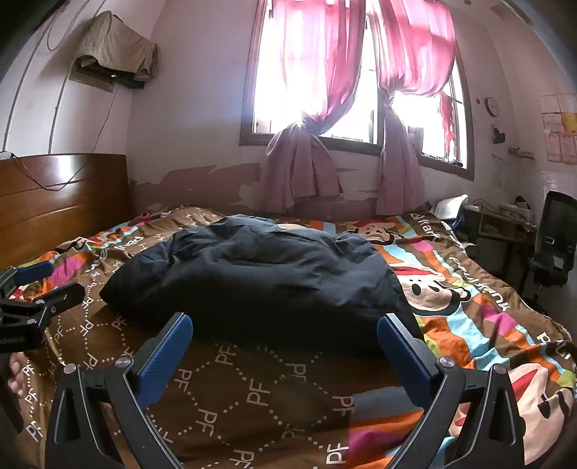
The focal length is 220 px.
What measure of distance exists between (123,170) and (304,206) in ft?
4.29

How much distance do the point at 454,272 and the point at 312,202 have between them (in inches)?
35.11

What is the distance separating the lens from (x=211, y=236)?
15.19 inches

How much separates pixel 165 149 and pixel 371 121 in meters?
1.43

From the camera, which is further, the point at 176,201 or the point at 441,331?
the point at 176,201

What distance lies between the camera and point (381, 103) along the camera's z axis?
1.14 m

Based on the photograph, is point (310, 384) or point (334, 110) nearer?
point (310, 384)

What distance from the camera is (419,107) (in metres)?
1.14

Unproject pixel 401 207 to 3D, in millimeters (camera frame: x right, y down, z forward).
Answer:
(723, -269, 1226)

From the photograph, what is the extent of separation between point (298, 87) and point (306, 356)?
4.546ft

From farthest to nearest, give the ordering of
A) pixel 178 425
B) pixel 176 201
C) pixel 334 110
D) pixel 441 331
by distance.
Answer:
pixel 176 201 > pixel 334 110 > pixel 441 331 > pixel 178 425

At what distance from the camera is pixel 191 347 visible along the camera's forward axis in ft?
0.93

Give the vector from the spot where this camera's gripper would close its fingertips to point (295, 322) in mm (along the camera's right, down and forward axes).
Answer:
(11, 51, 133)

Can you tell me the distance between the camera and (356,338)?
25.4 centimetres

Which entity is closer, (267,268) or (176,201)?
(267,268)

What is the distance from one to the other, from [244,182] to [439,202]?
52.22 inches

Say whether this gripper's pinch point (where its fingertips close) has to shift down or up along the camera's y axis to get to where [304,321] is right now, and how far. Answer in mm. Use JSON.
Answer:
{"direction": "down", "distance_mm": 50}

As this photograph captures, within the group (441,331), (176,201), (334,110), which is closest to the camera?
(441,331)

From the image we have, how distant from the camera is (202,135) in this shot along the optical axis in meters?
1.24

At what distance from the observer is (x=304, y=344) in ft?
0.88

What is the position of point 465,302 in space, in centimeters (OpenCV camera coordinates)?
(51.8, 14.7, 47.2)

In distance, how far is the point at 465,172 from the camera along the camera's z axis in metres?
1.20

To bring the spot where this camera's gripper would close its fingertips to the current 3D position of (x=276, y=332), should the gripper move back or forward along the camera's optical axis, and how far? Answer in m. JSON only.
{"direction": "forward", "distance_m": 0.138}

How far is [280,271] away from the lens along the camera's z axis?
0.29m

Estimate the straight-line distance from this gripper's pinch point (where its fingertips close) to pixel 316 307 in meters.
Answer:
0.14

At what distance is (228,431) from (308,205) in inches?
49.27

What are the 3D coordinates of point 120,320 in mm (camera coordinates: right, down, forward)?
(-291, 122, 300)
